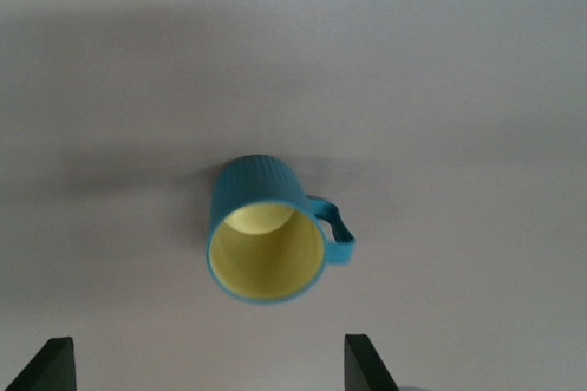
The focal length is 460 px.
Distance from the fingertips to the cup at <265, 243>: 23.2 cm.
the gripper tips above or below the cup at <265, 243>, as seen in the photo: Below.
